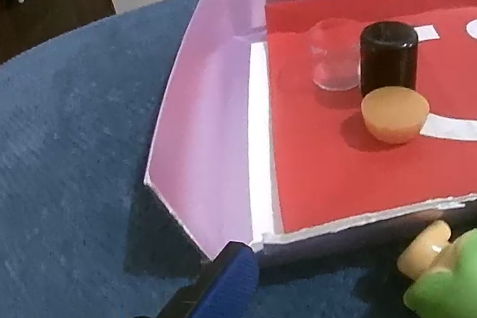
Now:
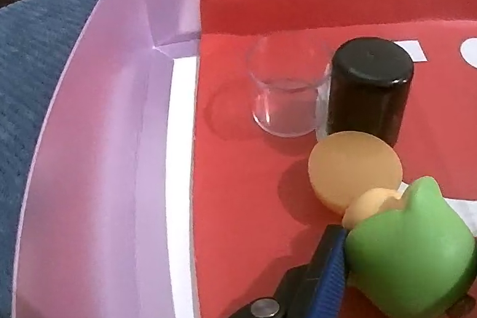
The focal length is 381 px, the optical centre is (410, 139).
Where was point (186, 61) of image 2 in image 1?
[259, 44]
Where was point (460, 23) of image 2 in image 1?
[466, 9]
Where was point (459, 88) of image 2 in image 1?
[466, 57]
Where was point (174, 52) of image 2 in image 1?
[250, 39]
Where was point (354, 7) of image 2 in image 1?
[382, 3]
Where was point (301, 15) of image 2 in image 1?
[343, 11]
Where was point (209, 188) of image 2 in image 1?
[279, 118]
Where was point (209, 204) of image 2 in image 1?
[278, 126]
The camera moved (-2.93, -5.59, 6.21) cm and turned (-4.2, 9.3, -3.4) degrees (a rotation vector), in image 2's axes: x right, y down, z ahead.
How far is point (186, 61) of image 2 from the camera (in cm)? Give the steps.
Same point in image 1: (259, 44)
Lens distortion: too large to triangulate
Estimated depth ≈ 19.1 cm
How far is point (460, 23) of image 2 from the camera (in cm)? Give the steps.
Same point in image 1: (466, 9)
Lens distortion: too large to triangulate
Estimated depth ≈ 26.4 cm
